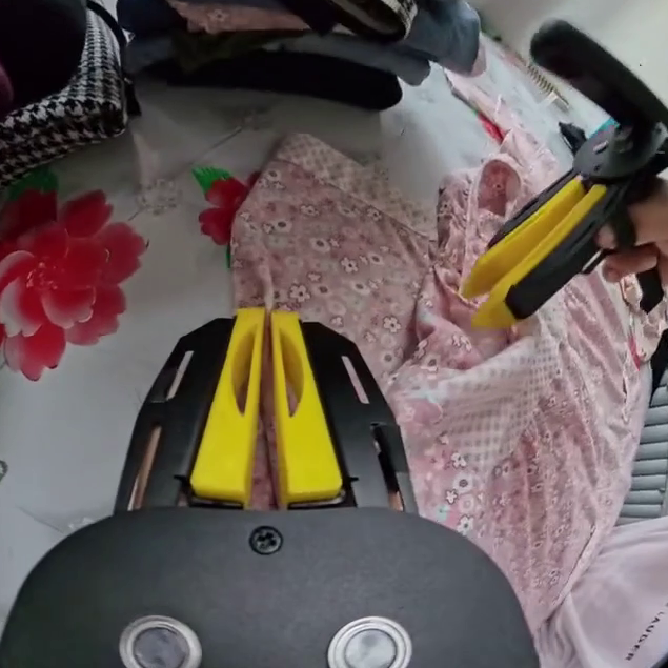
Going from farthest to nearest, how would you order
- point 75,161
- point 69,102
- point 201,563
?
point 75,161 → point 69,102 → point 201,563

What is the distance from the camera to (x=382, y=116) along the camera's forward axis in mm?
291

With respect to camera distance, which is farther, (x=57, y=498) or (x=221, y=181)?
(x=221, y=181)

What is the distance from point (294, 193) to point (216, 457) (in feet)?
0.65

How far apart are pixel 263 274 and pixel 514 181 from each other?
12.31 inches

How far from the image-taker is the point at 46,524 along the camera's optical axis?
0.321 feet

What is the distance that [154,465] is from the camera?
58 millimetres

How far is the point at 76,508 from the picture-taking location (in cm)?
11.0

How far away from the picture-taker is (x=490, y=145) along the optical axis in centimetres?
38.8

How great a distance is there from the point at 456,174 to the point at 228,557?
376 mm

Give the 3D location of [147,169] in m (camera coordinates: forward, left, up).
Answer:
(0.170, 0.135, 0.124)

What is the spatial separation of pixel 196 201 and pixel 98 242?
7.5cm

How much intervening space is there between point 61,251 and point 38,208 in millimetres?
50

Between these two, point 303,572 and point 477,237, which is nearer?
point 303,572

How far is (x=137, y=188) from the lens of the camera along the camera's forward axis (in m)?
0.16

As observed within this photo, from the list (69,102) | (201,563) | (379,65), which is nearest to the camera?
(201,563)

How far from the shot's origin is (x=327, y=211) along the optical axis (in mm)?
215

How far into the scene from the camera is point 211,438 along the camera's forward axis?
2.70 inches

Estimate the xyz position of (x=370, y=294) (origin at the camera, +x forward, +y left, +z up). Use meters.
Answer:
(0.220, -0.028, 0.029)

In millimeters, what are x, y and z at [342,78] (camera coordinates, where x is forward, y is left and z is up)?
(234, -22, 256)

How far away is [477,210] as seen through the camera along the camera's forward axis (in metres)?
0.27

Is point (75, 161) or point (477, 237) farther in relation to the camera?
point (477, 237)

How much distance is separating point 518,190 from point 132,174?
0.39 meters
